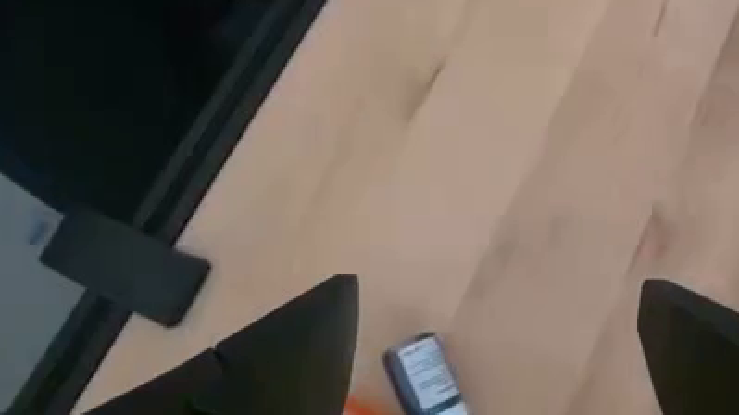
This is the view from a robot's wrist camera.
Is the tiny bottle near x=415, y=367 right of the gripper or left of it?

Left.

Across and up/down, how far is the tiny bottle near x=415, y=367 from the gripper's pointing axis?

Left by 2.3 cm; down by 5.9 cm.

